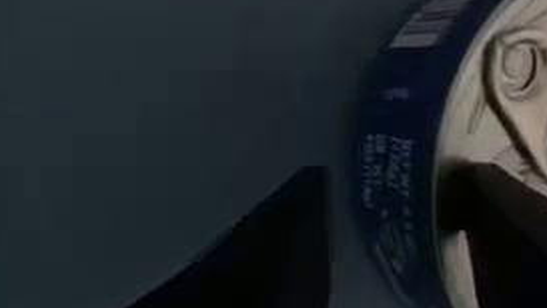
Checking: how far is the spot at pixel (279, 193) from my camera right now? 3.7 inches
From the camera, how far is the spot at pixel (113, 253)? 4.6 inches
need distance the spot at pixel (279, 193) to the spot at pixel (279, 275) 1.0 inches
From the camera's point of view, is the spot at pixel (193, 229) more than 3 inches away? Yes
